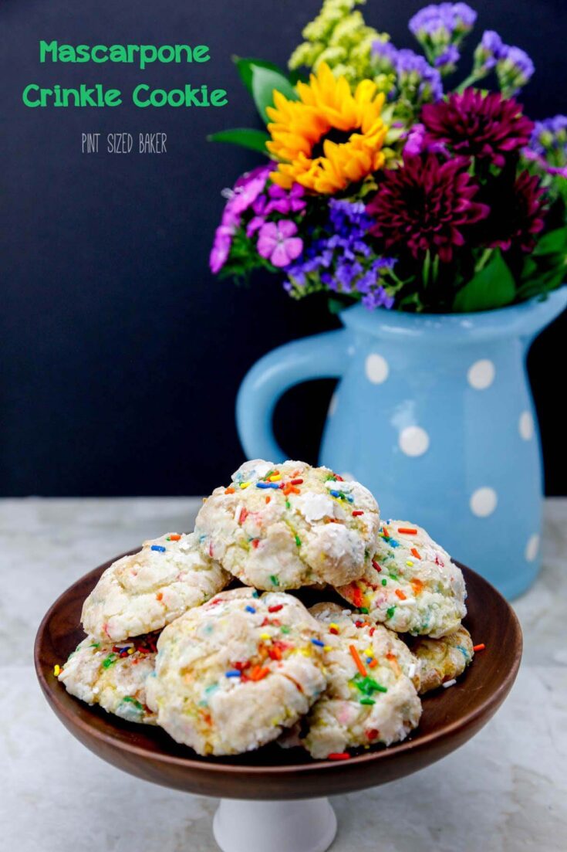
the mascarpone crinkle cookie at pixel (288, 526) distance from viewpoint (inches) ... 25.7
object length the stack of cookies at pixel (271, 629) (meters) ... 0.175
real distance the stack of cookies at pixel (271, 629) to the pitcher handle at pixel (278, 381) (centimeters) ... 29.8
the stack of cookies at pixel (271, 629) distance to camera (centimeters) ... 62.3
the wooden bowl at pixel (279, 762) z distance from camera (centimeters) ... 61.0
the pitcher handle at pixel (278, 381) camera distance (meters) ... 0.900
